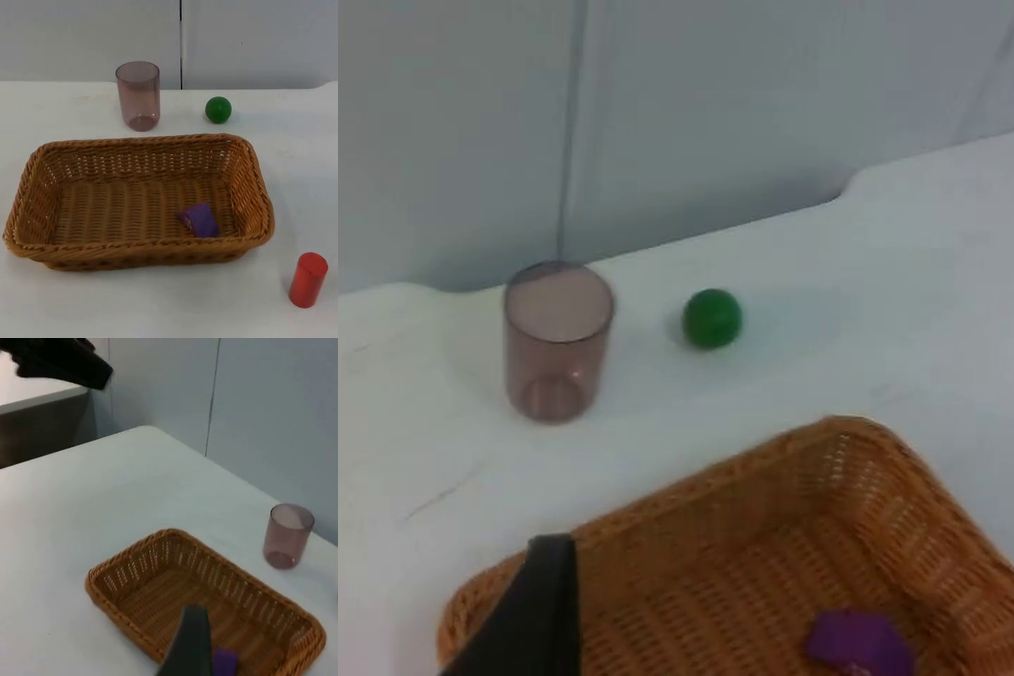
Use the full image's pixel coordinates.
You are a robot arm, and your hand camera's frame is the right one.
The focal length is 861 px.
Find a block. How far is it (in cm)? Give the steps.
Pixel: (859, 644)
Endpoints: (806, 642), (907, 642)
Size in the image = 907 - 806 = 101 px
Actual size ≈ 5.5 cm
Distance from the camera = focal length * actual size / size in the image = 861 * 5.5 / 101 = 46.9 cm
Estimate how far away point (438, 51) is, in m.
0.552
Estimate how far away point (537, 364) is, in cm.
55.2
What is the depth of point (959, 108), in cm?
82.8
